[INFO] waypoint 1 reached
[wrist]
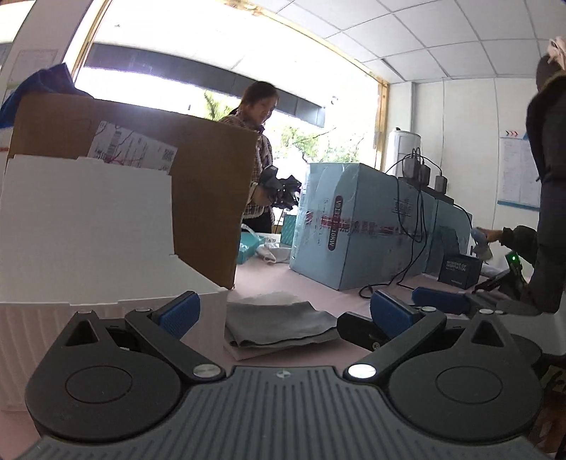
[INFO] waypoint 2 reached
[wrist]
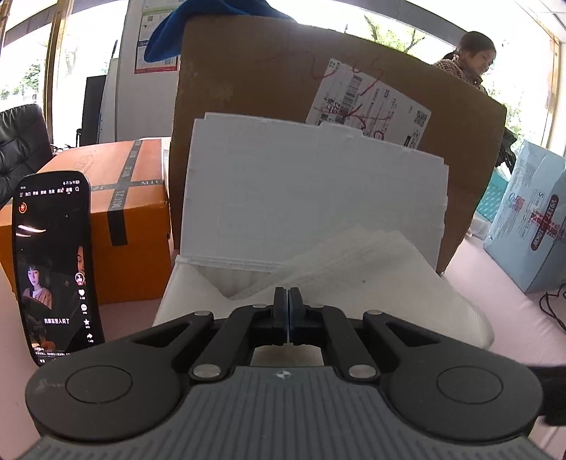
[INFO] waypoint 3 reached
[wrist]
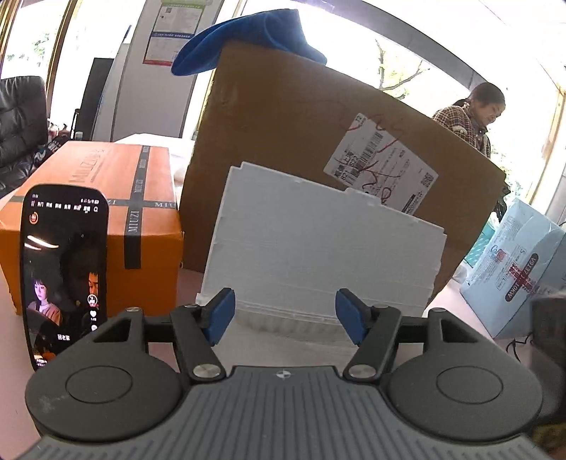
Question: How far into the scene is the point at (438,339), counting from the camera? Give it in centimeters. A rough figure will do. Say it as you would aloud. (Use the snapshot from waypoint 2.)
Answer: seven centimetres

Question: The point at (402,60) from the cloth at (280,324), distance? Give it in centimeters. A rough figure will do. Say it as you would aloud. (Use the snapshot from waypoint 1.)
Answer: three hundred ten centimetres

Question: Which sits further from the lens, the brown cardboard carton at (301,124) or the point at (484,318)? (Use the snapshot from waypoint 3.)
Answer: the point at (484,318)

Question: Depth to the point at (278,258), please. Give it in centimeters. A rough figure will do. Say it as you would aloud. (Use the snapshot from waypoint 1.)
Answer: seventy-four centimetres

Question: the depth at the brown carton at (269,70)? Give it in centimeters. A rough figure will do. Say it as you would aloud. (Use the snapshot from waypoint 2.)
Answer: twenty-three centimetres

